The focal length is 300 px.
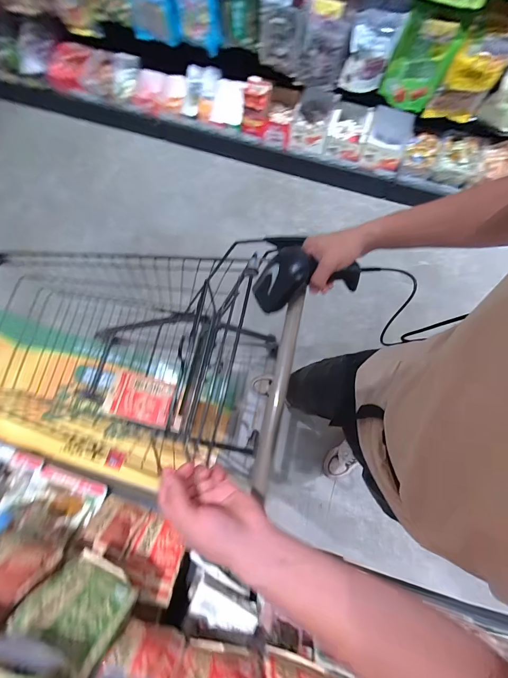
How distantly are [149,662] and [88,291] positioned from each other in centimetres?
87.4

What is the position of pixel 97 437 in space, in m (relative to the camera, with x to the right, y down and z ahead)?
(-0.681, 0.430, 1.323)

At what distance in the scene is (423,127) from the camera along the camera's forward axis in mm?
1357

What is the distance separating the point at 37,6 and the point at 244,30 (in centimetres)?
90.4

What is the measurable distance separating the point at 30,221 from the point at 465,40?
190.4cm

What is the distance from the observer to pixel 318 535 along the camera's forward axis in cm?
119.5

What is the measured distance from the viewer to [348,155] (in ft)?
4.61

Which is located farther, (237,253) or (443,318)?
(443,318)

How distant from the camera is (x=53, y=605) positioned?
1.933ft

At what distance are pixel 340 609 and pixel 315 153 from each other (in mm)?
1626

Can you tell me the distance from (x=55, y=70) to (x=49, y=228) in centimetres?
73.7

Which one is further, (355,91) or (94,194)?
(94,194)

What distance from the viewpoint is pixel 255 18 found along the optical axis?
1112 mm

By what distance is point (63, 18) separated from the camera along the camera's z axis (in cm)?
131.6

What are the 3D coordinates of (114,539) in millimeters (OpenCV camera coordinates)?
(-414, 594, 901)

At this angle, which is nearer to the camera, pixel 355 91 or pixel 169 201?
pixel 355 91

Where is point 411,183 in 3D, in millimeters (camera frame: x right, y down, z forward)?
(745, -733, 1433)

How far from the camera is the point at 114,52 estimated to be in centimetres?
142.3

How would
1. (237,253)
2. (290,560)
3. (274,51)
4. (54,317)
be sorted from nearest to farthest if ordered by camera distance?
(290,560)
(237,253)
(274,51)
(54,317)

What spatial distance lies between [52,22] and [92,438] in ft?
6.01

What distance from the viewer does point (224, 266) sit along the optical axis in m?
0.63

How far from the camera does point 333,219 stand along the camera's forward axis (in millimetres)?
1537

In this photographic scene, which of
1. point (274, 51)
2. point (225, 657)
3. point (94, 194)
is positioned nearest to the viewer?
point (225, 657)
